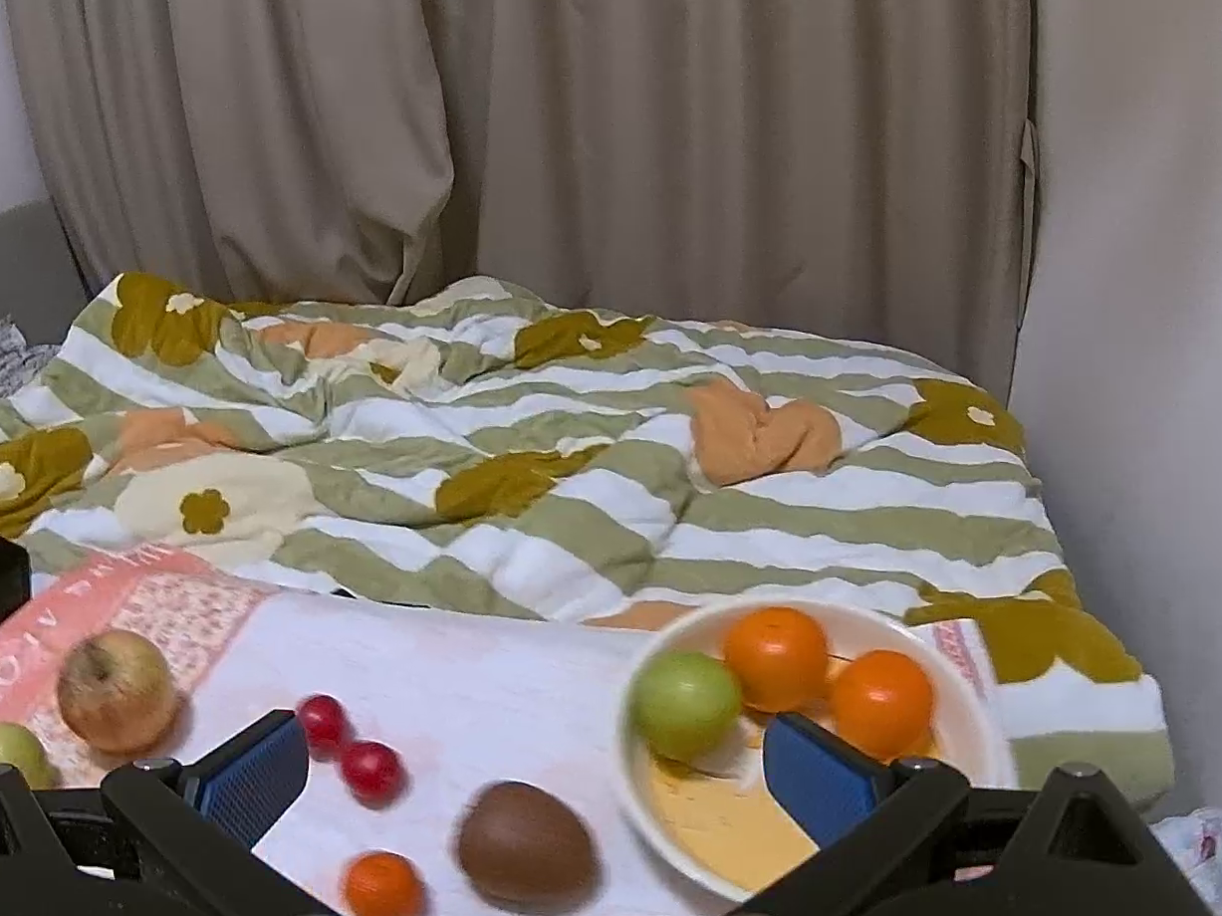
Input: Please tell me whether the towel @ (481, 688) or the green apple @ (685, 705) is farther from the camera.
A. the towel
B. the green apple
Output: A
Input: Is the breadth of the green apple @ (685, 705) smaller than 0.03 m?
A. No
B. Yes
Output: A
